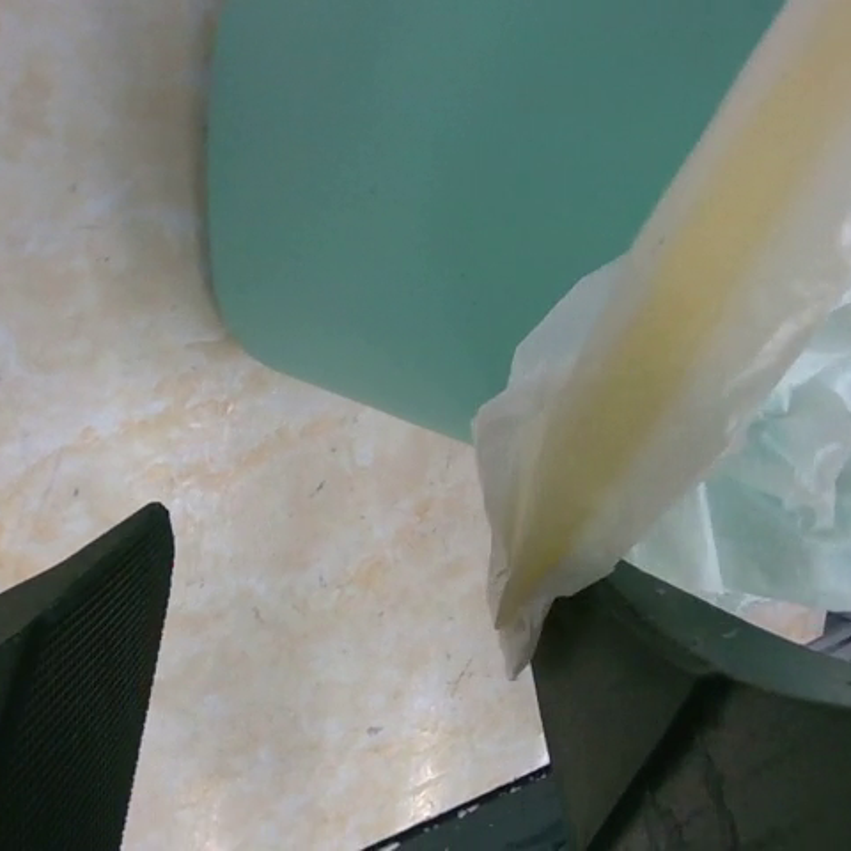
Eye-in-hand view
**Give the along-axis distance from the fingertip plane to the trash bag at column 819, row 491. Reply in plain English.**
The along-axis distance from the fingertips to the trash bag at column 819, row 491 works out to 0.8 cm.

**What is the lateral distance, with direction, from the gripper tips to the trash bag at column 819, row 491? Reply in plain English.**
Measured left/right from the fingertips, the trash bag at column 819, row 491 sits 9.7 cm to the right.

